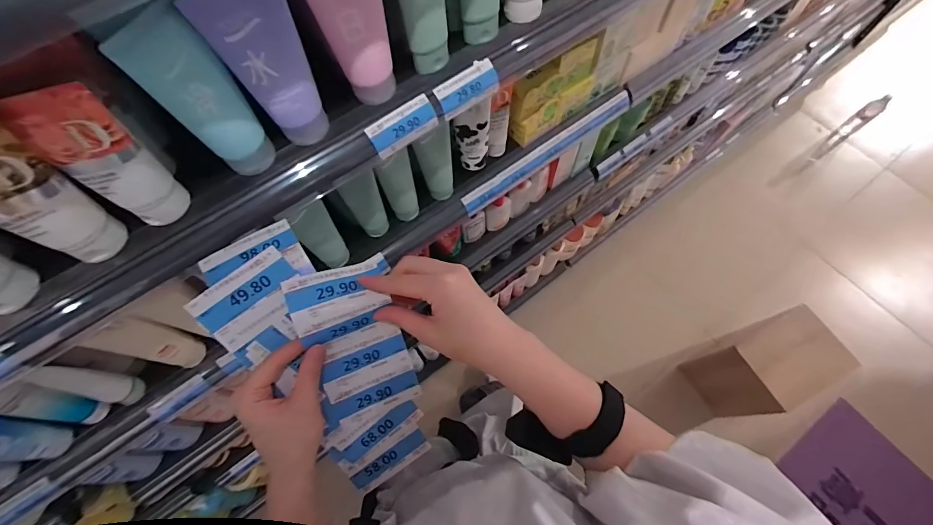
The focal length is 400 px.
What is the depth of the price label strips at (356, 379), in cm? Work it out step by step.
Opposite edges: (230, 243), (428, 449)
Real span ~ 26.5 cm
Span in the image = sqrt((428 - 230)**2 + (449 - 243)**2) = 286 px
Distance = focal length * real span / span in the image = 400 * 26.5 / 286 = 37.1 cm
